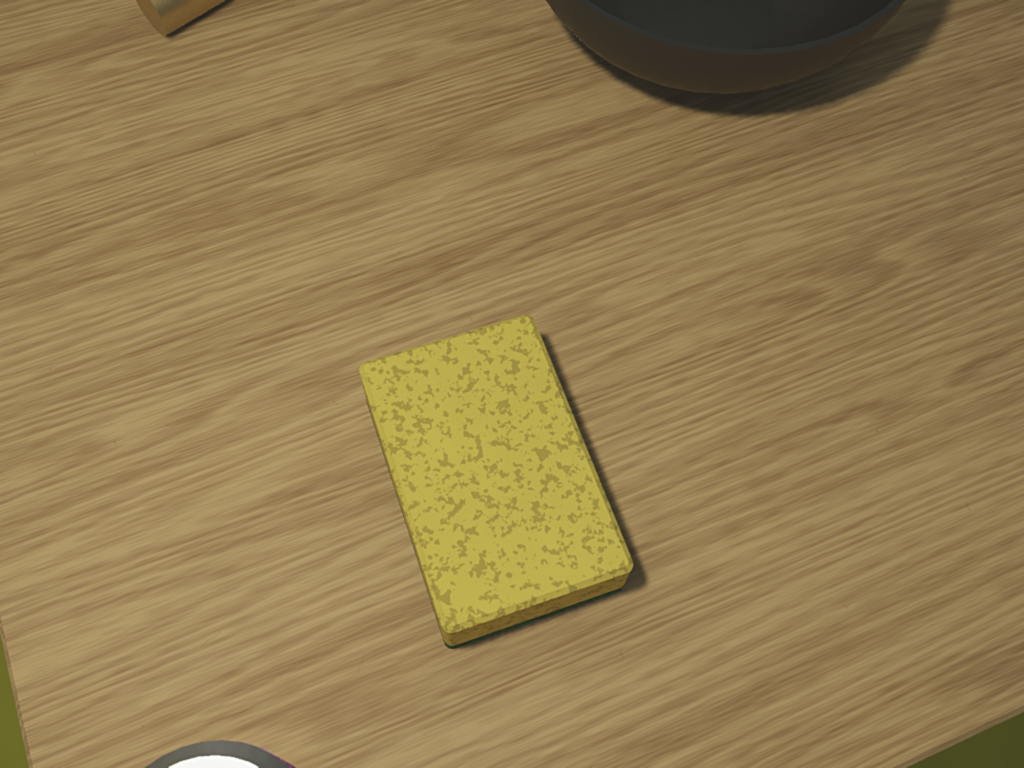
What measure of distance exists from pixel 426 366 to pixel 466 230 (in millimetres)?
89

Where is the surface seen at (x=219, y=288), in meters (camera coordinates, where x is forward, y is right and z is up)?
(0.448, -0.124, 0.040)

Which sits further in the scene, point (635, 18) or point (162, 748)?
point (635, 18)

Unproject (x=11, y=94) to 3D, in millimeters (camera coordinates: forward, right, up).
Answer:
(488, -231, 134)

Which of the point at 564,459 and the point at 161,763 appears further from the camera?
the point at 564,459

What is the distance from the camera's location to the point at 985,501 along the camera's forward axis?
417 mm

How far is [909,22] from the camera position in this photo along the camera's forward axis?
0.522 metres

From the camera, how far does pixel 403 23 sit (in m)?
0.513

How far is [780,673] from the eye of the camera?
386 mm

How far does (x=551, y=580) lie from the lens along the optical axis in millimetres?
367

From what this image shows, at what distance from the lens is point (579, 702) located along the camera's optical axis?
0.380 meters

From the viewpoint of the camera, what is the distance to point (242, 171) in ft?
1.553

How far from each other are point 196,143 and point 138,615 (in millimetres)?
214

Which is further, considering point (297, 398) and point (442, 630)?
point (297, 398)

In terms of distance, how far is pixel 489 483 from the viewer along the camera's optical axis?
38.1cm

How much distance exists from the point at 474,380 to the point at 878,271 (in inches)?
7.52

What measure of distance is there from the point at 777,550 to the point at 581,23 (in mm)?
230
